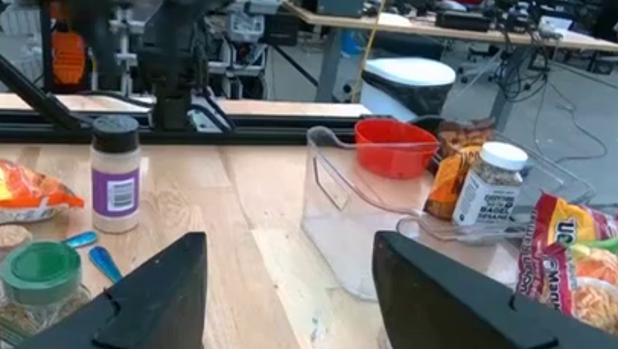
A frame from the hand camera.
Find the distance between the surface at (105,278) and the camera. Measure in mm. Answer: about 415 mm
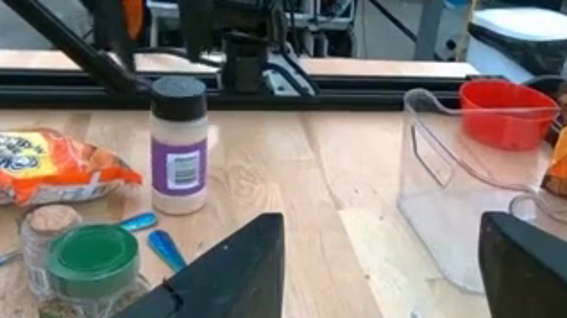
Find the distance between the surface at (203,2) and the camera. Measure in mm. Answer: about 426 mm
